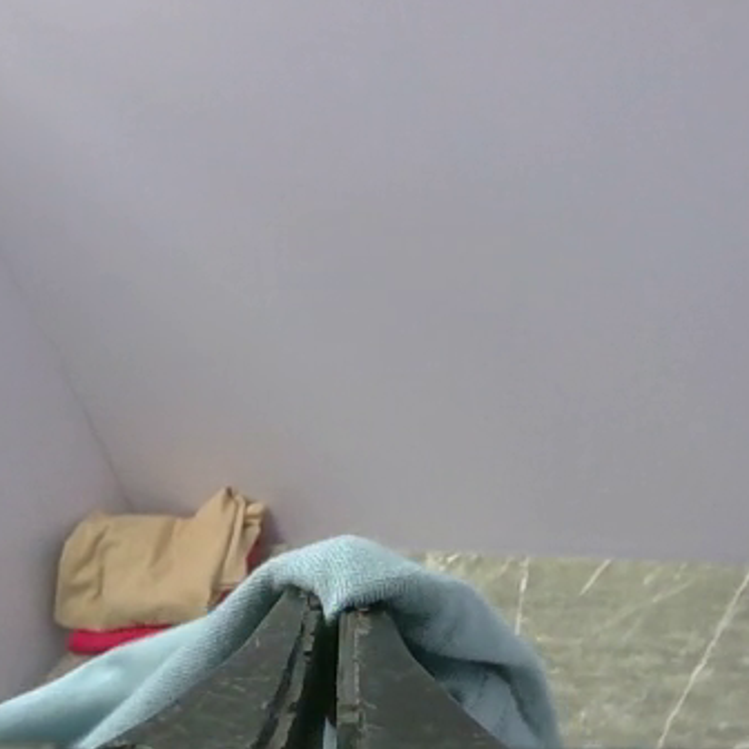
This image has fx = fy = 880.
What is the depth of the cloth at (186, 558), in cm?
113.0
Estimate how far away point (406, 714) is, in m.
0.086
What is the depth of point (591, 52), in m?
0.682
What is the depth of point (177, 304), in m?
1.005
